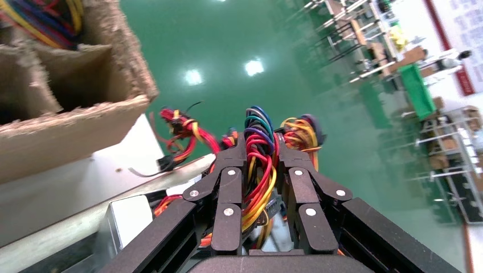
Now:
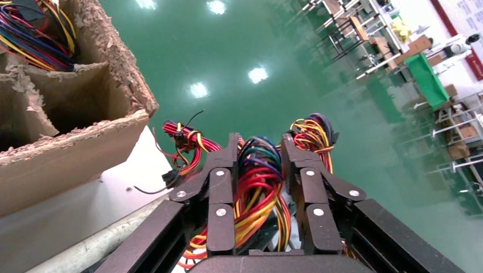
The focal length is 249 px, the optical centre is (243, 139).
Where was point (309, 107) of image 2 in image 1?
[301, 105]
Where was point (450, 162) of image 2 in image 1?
[429, 172]
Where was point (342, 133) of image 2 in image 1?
[330, 135]
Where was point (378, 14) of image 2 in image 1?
[378, 20]
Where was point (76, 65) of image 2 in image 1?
[81, 45]
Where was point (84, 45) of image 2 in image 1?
[89, 25]
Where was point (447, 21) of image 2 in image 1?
[443, 35]
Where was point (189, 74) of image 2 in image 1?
[185, 60]
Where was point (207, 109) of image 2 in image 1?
[203, 99]
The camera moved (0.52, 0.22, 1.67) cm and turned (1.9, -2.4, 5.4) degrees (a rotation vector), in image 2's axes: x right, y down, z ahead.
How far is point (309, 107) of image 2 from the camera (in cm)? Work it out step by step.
Match in image 1: (301, 105)
Lens distortion: small
Without the rotation = (301, 105) rotated by (-1.9, 2.4, -5.4) degrees = (309, 107)
Disparity in x = 309 − 309 = 0 px, too small to triangulate
Depth by eye ≈ 279.8 cm
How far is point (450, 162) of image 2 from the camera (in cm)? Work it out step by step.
Match in image 1: (429, 172)
Lens distortion: small
Without the rotation = (429, 172) rotated by (-1.9, 2.4, -5.4) degrees = (449, 163)
Disparity in x = 449 − 450 = -1 px, too small to triangulate
Depth by eye ≈ 481.2 cm
